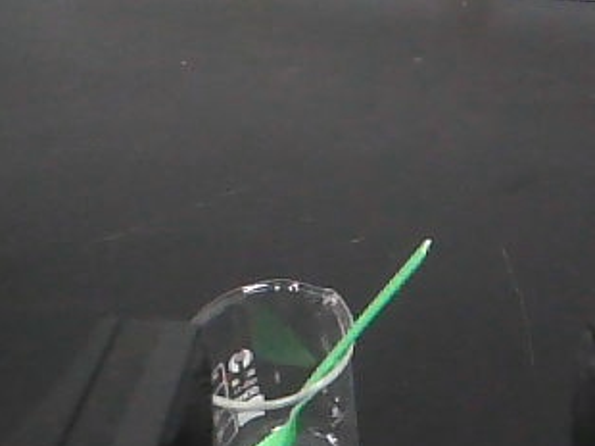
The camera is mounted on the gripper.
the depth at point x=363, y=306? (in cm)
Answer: That's 37.2 cm.
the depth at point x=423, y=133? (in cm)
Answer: That's 46.7 cm.
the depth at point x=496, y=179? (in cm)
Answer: That's 42.8 cm.
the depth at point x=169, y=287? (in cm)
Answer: That's 39.7 cm.
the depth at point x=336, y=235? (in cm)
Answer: That's 41.0 cm.
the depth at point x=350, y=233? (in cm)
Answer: That's 41.0 cm.
